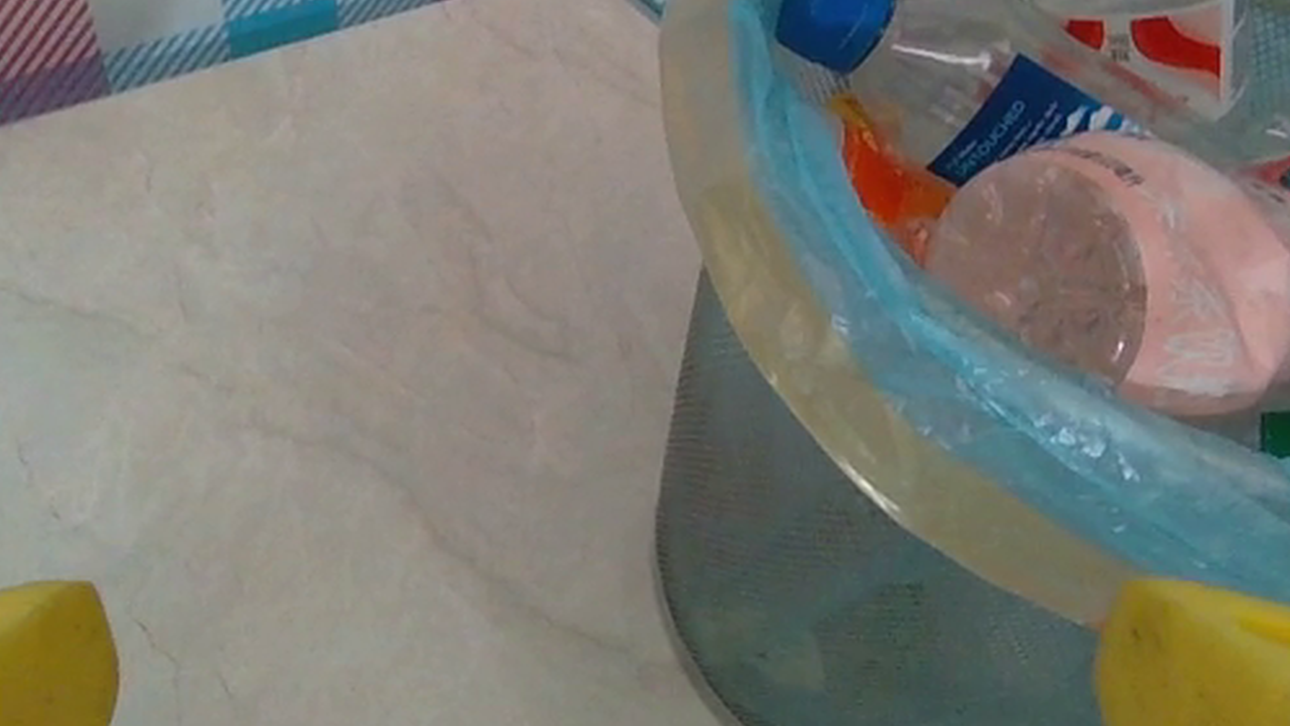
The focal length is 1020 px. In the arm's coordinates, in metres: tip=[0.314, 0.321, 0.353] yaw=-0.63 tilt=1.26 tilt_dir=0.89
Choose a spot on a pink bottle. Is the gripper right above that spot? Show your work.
Pink bottle: pixel (1174, 263)
Spot straight below the gripper: below the image
Error right in the image ≈ 0.122 m
Error up in the image ≈ 0.101 m
Image right, in the arm's axes = (cos(yaw), sin(yaw)) = (cos(-0.63), sin(-0.63)) = (0.808, -0.589)
Image up, in the arm's axes = (-sin(yaw), cos(yaw)) = (0.589, 0.808)
Move = error right × image right + error up × image up = 0.122 × (0.808, -0.589) + 0.101 × (0.589, 0.808) = (0.158, 0.010) m
Goal = tip + move = (0.314, 0.321) + (0.158, 0.010) = (0.472, 0.331) m
Length of the move = √(0.158² + 0.010²) = 0.158 m
Lined up (within 0.02 m)? 0.158 ≥ 0.02, so no
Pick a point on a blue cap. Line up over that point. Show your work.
Blue cap: pixel (832, 14)
Spot straight below the gripper: below the image
Error right in the image ≈ 0.073 m
Error up in the image ≈ 0.205 m
Image right, in the arm's axes = (cos(yaw), sin(yaw)) = (cos(-0.63), sin(-0.63)) = (0.808, -0.589)
Image up, in the arm's axes = (-sin(yaw), cos(yaw)) = (0.589, 0.808)
Move = error right × image right + error up × image up = 0.073 × (0.808, -0.589) + 0.205 × (0.589, 0.808) = (0.180, 0.123) m
Goal = tip + move = (0.314, 0.321) + (0.180, 0.123) = (0.494, 0.444) m
Length of the move = √(0.180² + 0.123²) = 0.218 m
Already lined up (within 0.02 m)? 0.218 ≥ 0.02, so no
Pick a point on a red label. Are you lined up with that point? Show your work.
Red label: pixel (1177, 45)
Spot straight below the gripper: below the image
Error right in the image ≈ 0.187 m
Error up in the image ≈ 0.223 m
Image right, in the arm's axes = (cos(yaw), sin(yaw)) = (cos(-0.63), sin(-0.63)) = (0.808, -0.589)
Image up, in the arm's axes = (-sin(yaw), cos(yaw)) = (0.589, 0.808)
Move = error right × image right + error up × image up = 0.187 × (0.808, -0.589) + 0.223 × (0.589, 0.808) = (0.282, 0.070) m
Goal = tip + move = (0.314, 0.321) + (0.282, 0.070) = (0.596, 0.391) m
Length of the move = √(0.282² + 0.070²) = 0.291 m
Lined up (within 0.02 m)? 0.291 ≥ 0.02, so no
